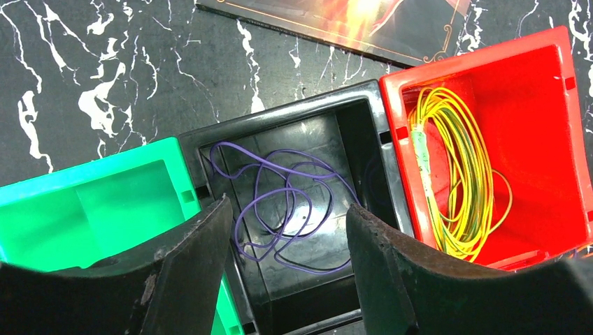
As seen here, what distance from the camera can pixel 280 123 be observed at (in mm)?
175

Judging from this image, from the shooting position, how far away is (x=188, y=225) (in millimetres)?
107

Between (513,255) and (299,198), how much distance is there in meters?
0.174

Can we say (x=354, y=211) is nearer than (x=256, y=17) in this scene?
Yes

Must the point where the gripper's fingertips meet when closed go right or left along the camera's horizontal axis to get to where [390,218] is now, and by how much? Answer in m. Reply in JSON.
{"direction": "right", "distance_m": 0.066}

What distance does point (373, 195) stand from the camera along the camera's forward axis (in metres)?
0.212

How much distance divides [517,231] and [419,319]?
24.6 centimetres

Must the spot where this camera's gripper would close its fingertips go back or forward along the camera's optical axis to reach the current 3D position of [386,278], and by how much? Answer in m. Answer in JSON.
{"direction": "back", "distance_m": 0.063}

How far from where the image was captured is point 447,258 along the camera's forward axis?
79mm

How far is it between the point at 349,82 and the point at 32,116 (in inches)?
10.02

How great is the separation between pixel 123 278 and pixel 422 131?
193mm

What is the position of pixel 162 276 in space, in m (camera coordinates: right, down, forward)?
(-0.031, 0.026, 0.072)

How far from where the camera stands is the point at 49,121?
23.6 cm

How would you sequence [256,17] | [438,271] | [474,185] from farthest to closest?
[474,185]
[256,17]
[438,271]

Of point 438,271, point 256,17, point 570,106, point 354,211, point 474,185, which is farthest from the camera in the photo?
point 474,185

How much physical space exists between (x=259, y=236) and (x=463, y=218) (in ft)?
0.560

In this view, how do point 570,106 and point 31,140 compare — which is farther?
point 31,140

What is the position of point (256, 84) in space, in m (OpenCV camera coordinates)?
(-0.028, -0.070, 0.245)

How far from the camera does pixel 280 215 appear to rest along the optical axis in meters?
0.257

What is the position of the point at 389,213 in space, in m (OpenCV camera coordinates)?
(0.063, 0.028, 0.192)

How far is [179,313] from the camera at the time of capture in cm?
8.3

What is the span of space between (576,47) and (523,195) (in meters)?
0.148

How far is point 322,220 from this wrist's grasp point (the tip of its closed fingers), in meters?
0.118

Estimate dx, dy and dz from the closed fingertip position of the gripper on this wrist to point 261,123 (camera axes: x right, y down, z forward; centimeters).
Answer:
(-1.4, -4.4, 2.2)

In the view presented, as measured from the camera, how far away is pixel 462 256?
223 millimetres

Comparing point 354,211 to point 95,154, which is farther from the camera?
point 95,154

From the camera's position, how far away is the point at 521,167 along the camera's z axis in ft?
0.753
